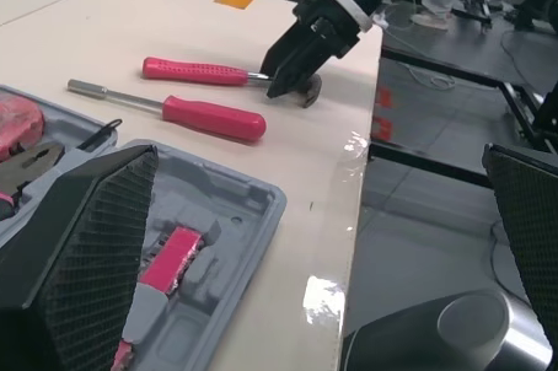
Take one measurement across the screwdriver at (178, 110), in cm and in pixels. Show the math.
Real size ≈ 17.3 cm
Endpoints: (68, 86), (265, 130)
Size in the image = √((265 - 68)² + (130 - 86)²) = 202 px
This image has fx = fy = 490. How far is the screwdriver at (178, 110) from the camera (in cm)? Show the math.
Distance = focal length × real size / size in the image = 490 × 17.3 / 202 = 42.0 cm
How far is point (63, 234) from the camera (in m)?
0.064
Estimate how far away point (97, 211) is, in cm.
7.2
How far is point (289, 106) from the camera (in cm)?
46.5
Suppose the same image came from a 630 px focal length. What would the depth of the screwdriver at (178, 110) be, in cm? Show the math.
Distance = focal length × real size / size in the image = 630 × 17.3 / 202 = 54.0 cm
